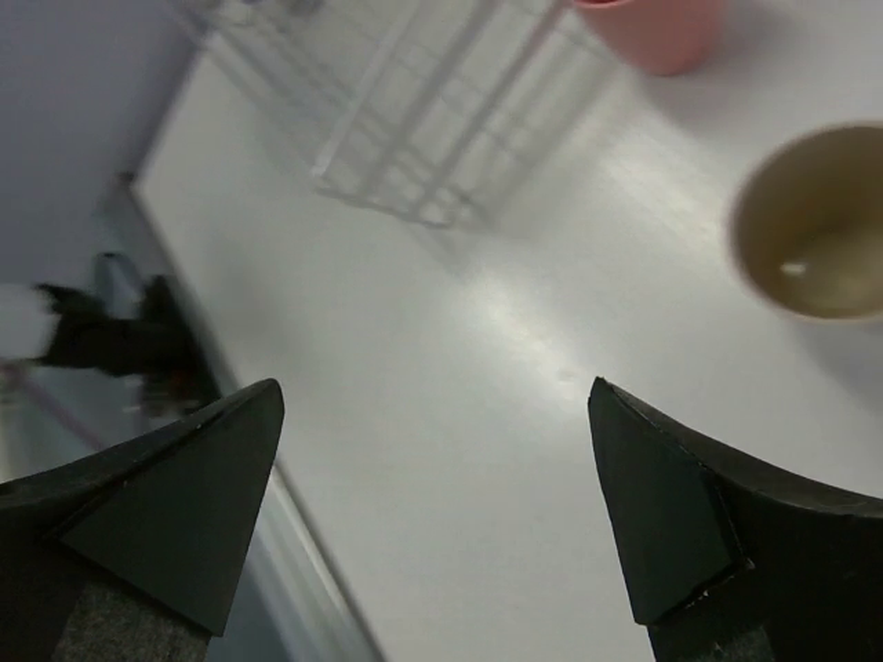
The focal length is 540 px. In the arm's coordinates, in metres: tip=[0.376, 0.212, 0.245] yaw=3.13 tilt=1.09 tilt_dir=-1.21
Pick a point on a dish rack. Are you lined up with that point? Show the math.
Dish rack: pixel (418, 106)
Going straight down, the gripper lands at: (659, 389)
Error right in the picture ~ -0.187 m
Error up in the picture ~ 0.238 m
Picture right, in the arm's axes = (cos(yaw), sin(yaw)) = (cos(3.13), sin(3.13)) = (-1.000, 0.012)
Picture up, in the arm's axes = (-sin(yaw), cos(yaw)) = (-0.012, -1.000)
Move = error right * picture right + error up * picture up = -0.187 * (-1.000, 0.012) + 0.238 * (-0.012, -1.000) = (0.184, -0.240) m
New position = tip + move = (0.376, 0.212) + (0.184, -0.240) = (0.560, -0.028) m
Distance to move = sqrt(0.184**2 + (-0.240)**2) = 0.302 m
Lined up (within 0.02 m)? 0.302 >= 0.02, so no
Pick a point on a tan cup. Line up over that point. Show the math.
Tan cup: pixel (807, 219)
Going straight down, the gripper lands at: (659, 389)
Error right in the picture ~ 0.085 m
Error up in the picture ~ 0.088 m
Picture right, in the arm's axes = (cos(yaw), sin(yaw)) = (cos(3.13), sin(3.13)) = (-1.000, 0.012)
Picture up, in the arm's axes = (-sin(yaw), cos(yaw)) = (-0.012, -1.000)
Move = error right * picture right + error up * picture up = 0.085 * (-1.000, 0.012) + 0.088 * (-0.012, -1.000) = (-0.086, -0.087) m
New position = tip + move = (0.376, 0.212) + (-0.086, -0.087) = (0.290, 0.125) m
Distance to move = sqrt((-0.086)**2 + (-0.087)**2) = 0.122 m
Already lined up (within 0.02 m)? 0.122 >= 0.02, so no
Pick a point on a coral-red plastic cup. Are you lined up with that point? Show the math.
Coral-red plastic cup: pixel (664, 37)
Going straight down, the gripper lands at: (659, 389)
Error right in the picture ~ 0.027 m
Error up in the picture ~ 0.189 m
Picture right, in the arm's axes = (cos(yaw), sin(yaw)) = (cos(3.13), sin(3.13)) = (-1.000, 0.012)
Picture up, in the arm's axes = (-sin(yaw), cos(yaw)) = (-0.012, -1.000)
Move = error right * picture right + error up * picture up = 0.027 * (-1.000, 0.012) + 0.189 * (-0.012, -1.000) = (-0.029, -0.189) m
New position = tip + move = (0.376, 0.212) + (-0.029, -0.189) = (0.347, 0.023) m
Distance to move = sqrt((-0.029)**2 + (-0.189)**2) = 0.191 m
Lined up (within 0.02 m)? 0.191 >= 0.02, so no
